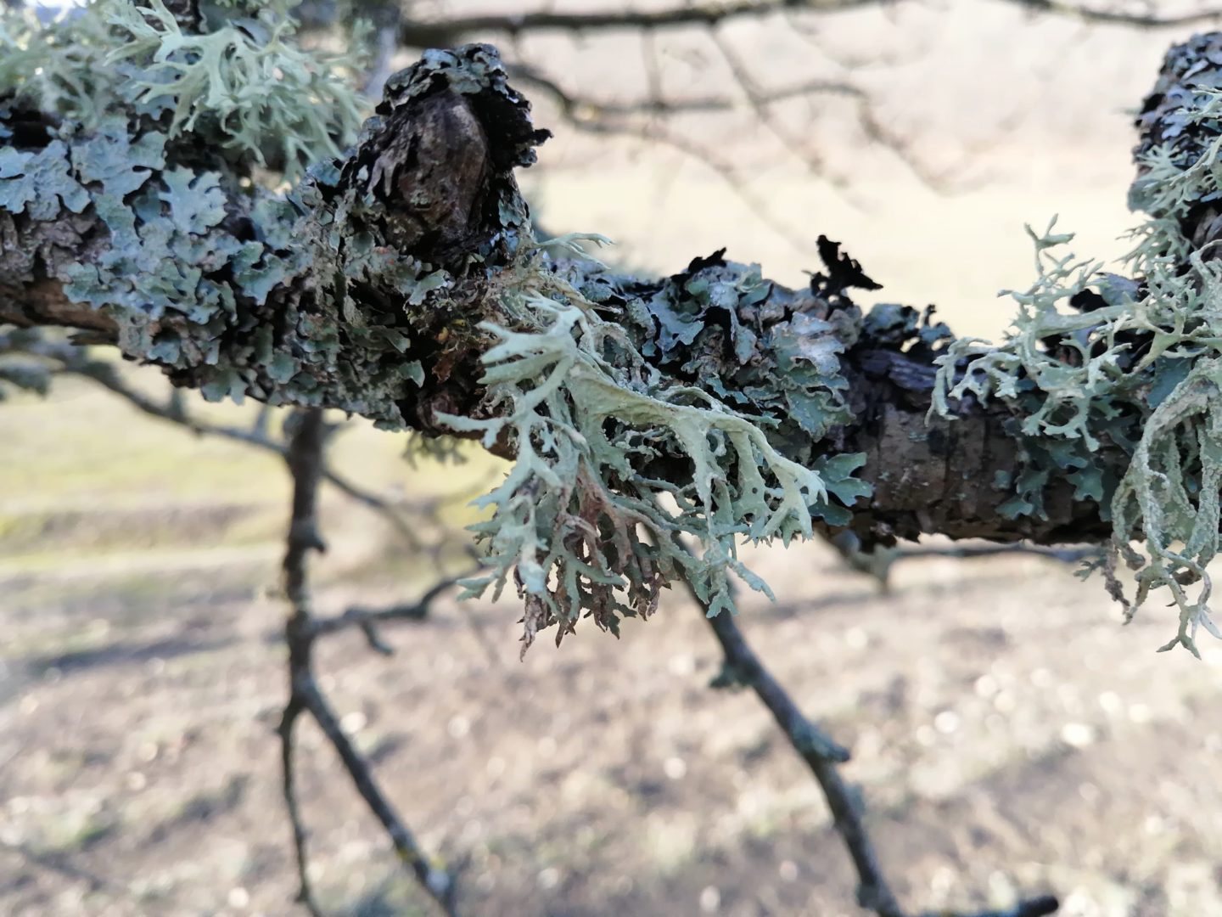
Next, the distance between the knot on branch at [447, 154] and the bare twig at [385, 614]. Report lengths in centimeters. Answer in JSON.
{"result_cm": 17.7}
is the bare twig at [385, 614] behind the knot on branch at [447, 154] depth-wise
Answer in JSON.
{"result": true}
Looking at this photo, what's the depth of the surface at [114, 46]? Report lengths in centimeters. Answer in JSON.
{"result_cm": 17.6}
Is the camera more than 20cm away from the surface at [584, 450]? Answer in JSON.
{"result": false}
From where this photo was taken, how far away is the surface at [569, 435]? Report lengths in centimeters. Answer in JSON.
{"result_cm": 14.0}
Tell me the distance from the viewpoint to the surface at [1114, 411]. Report lengths in centimeters. Answer in JSON.
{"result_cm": 16.0}
